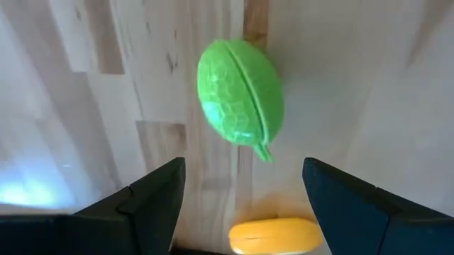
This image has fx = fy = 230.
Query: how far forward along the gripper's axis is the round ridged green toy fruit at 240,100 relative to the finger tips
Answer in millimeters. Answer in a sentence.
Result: The gripper's remaining advance to be level with the round ridged green toy fruit at 240,100 is 23 mm.
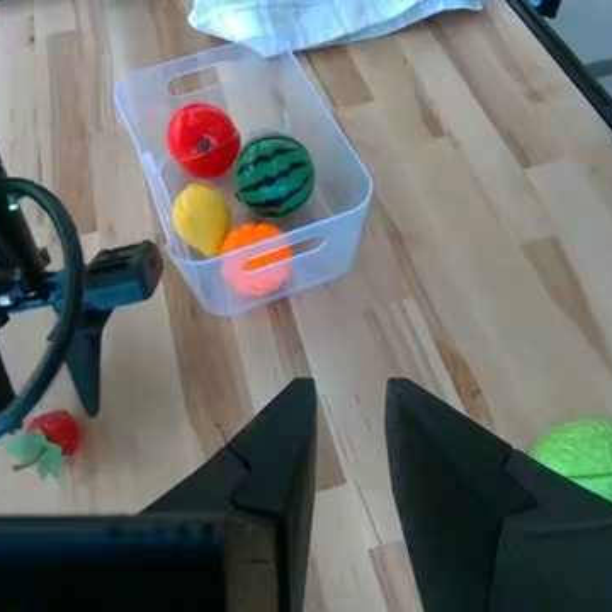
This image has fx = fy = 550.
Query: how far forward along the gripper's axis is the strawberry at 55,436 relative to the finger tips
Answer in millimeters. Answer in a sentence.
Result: The gripper's remaining advance to be level with the strawberry at 55,436 is 202 mm.
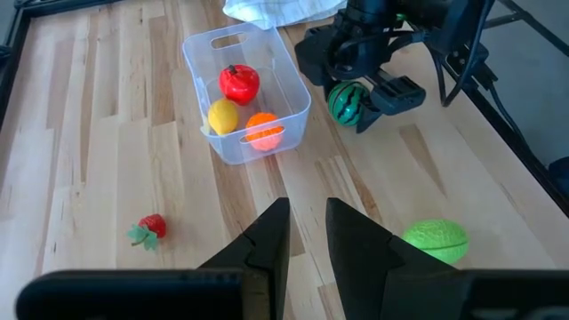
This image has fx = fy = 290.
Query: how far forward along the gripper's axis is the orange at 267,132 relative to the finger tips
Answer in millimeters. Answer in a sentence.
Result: The gripper's remaining advance to be level with the orange at 267,132 is 246 mm.
